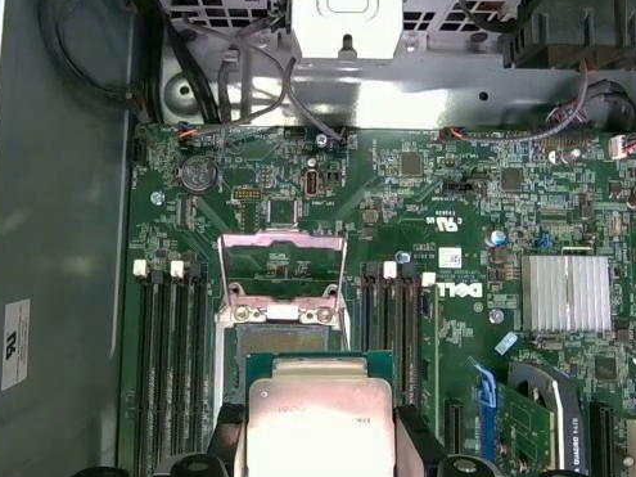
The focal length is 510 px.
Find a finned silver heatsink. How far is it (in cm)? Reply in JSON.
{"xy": [565, 288], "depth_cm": 27.8}
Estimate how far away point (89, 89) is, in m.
0.231
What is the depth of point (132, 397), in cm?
28.3
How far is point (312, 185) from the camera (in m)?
0.293
